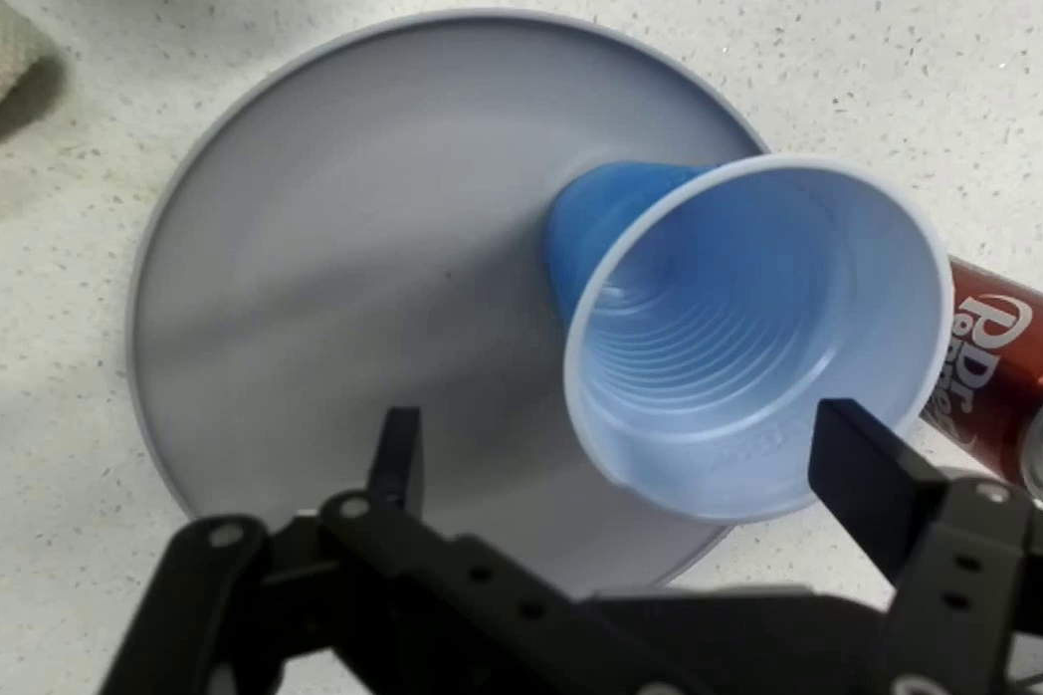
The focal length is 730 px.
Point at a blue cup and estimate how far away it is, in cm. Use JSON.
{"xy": [723, 310], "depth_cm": 24.4}
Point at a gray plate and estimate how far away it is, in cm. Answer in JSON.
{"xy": [334, 218], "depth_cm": 26.4}
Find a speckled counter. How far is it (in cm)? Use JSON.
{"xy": [16, 448], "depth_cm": 29.4}
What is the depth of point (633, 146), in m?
0.26
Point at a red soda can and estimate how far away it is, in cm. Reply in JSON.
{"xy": [1021, 369], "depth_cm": 21.6}
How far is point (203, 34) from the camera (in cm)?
23.9
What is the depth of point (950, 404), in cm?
23.7
